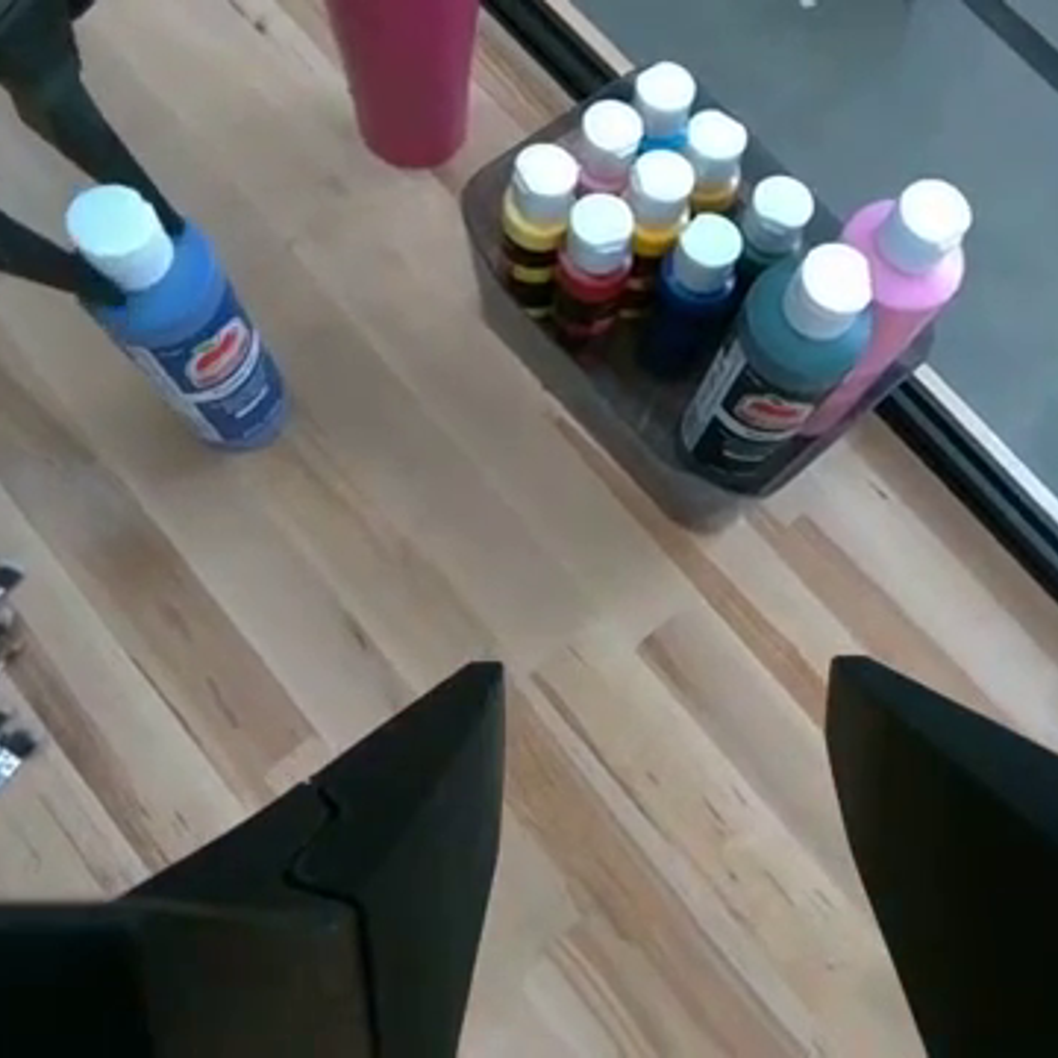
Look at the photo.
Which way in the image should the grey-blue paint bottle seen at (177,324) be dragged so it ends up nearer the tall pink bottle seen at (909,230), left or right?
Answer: right
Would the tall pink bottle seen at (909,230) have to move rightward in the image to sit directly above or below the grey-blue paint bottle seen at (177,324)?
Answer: no
